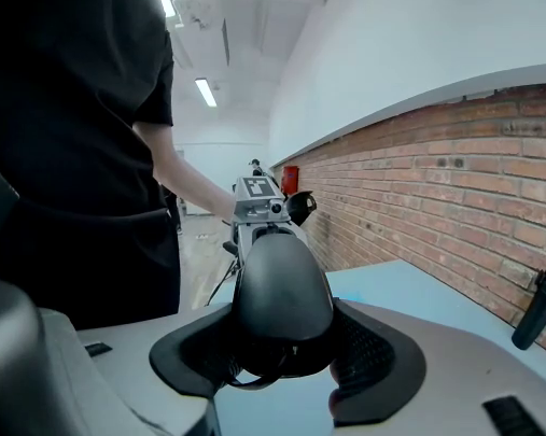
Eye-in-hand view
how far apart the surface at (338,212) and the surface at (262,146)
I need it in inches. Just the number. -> 143.2
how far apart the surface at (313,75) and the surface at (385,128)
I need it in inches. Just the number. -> 39.0
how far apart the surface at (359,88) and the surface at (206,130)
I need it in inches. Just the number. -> 170.4
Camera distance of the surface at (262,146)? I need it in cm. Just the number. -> 421.5
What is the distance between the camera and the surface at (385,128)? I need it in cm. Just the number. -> 66.9
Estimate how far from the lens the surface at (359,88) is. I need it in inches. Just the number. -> 25.5
